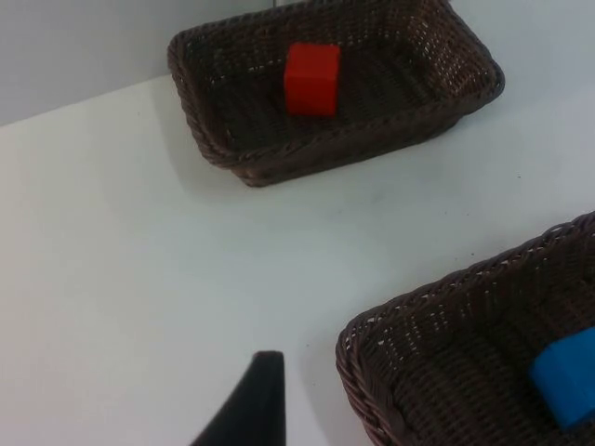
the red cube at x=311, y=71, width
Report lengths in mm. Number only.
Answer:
50
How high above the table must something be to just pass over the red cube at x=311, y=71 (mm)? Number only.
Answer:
72
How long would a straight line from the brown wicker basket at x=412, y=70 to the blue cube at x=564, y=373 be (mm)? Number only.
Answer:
363
